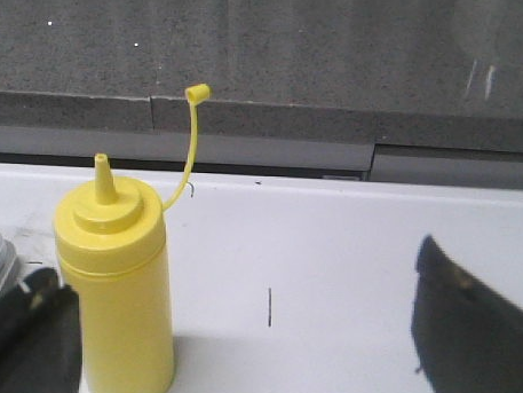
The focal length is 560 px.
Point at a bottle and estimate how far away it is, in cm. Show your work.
Location: (109, 220)
Opposite edges: (55, 234), (166, 249)
Size in the image = sqrt((166 - 55)^2 + (249 - 234)^2) = 112 px
Real size ≈ 6.1 cm
Distance from the camera = focal length * real size / size in the image = 560 * 6.1 / 112 = 30.5 cm
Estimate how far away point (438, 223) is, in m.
0.546
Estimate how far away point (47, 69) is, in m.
0.578
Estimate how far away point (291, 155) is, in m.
0.585
